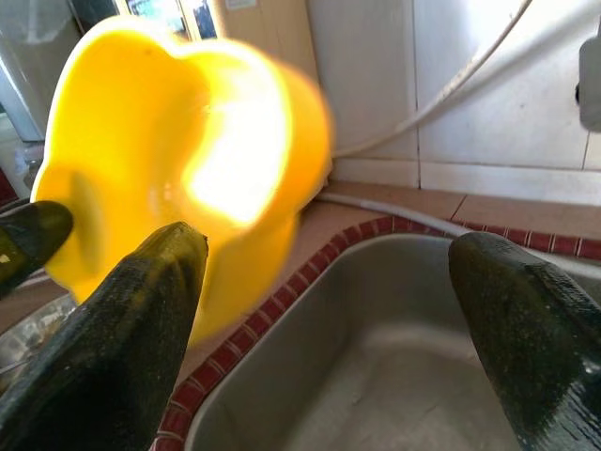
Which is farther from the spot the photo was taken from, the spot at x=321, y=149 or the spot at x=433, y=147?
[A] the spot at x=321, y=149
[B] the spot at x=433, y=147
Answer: [B] the spot at x=433, y=147
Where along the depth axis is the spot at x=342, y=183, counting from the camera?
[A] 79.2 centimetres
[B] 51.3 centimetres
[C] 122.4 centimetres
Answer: [B] 51.3 centimetres
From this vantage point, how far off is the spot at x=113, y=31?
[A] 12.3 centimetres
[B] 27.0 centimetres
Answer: [A] 12.3 centimetres
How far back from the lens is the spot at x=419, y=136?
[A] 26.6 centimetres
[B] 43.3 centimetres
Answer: [B] 43.3 centimetres
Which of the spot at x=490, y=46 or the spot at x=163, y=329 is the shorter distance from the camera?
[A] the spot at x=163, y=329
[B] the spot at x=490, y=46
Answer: [A] the spot at x=163, y=329
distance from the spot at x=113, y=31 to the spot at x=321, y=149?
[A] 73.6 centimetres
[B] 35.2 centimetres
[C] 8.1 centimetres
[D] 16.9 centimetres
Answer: [C] 8.1 centimetres
